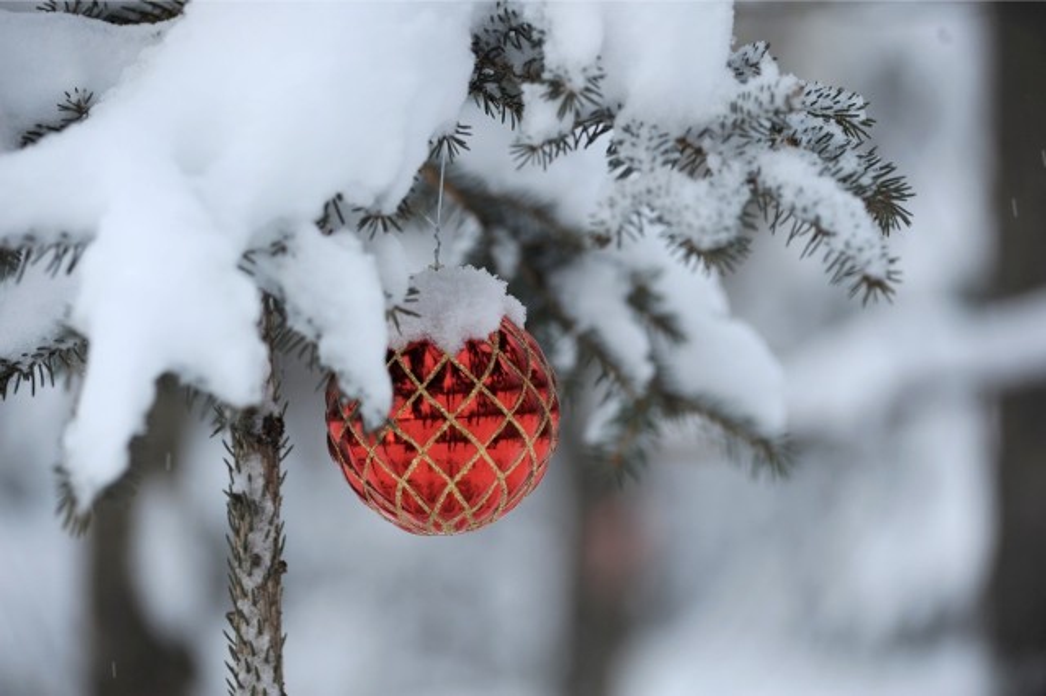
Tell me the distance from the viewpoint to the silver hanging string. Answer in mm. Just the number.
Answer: 496
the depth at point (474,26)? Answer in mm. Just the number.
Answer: 462
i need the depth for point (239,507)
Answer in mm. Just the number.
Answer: 484
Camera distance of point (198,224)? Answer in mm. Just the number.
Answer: 407
